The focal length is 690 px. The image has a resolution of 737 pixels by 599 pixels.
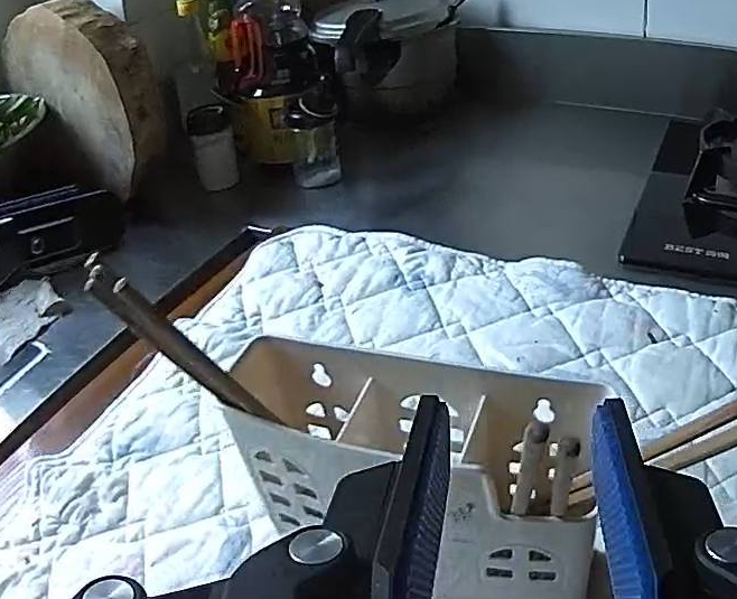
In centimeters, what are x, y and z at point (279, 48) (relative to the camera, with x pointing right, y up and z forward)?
(-12.8, 32.9, 87.7)

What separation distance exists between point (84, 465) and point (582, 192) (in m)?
0.64

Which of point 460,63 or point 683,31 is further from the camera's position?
point 460,63

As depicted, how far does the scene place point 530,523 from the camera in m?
0.30

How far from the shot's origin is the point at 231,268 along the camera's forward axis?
2.461 feet

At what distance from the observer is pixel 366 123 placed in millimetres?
1072

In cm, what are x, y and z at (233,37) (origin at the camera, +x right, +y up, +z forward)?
(-19.7, 35.2, 89.2)

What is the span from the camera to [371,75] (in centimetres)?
92.5

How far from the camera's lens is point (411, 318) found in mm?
616

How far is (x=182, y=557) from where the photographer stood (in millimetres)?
434

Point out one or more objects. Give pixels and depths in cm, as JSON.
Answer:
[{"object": "cream plastic utensil holder", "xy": [486, 548], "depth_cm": 32.4}, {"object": "pot", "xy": [393, 50], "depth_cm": 94.6}]

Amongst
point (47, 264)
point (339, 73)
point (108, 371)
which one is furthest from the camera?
point (339, 73)

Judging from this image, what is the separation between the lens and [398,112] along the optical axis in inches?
40.72

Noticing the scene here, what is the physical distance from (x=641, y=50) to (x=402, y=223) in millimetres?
504

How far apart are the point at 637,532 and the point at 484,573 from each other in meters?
0.28

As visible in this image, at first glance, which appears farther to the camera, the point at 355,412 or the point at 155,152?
the point at 155,152

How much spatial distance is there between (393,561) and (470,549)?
0.26 metres

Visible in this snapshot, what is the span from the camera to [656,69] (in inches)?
38.01
